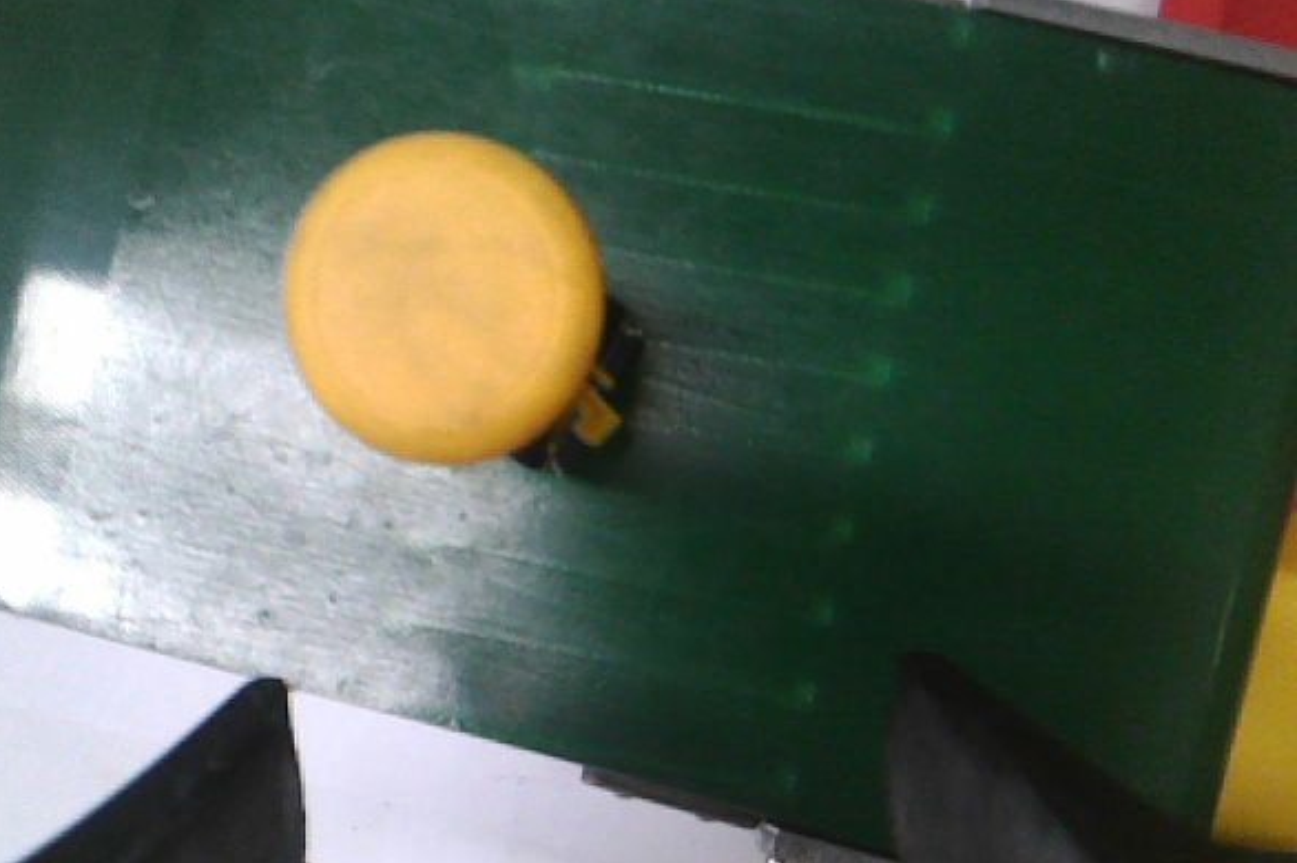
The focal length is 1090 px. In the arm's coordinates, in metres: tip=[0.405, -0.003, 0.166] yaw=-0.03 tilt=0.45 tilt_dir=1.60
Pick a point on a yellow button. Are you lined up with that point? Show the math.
Yellow button: pixel (443, 273)
Going straight down, the gripper lands at: (620, 667)
Offset right in the picture ~ -0.019 m
Offset up in the picture ~ 0.055 m
Picture right, in the arm's axes = (cos(yaw), sin(yaw)) = (cos(-0.03), sin(-0.03)) = (1.000, -0.030)
Picture up, in the arm's axes = (-sin(yaw), cos(yaw)) = (0.030, 1.000)
Move = offset right * picture right + offset up * picture up = -0.019 * (1.000, -0.030) + 0.055 * (0.030, 1.000) = (-0.017, 0.056) m
Target = tip + move = (0.405, -0.003) + (-0.017, 0.056) = (0.388, 0.053) m
Distance to move = sqrt((-0.017)**2 + 0.056**2) = 0.059 m
Lined up (within 0.02 m)? 0.059 >= 0.02, so no
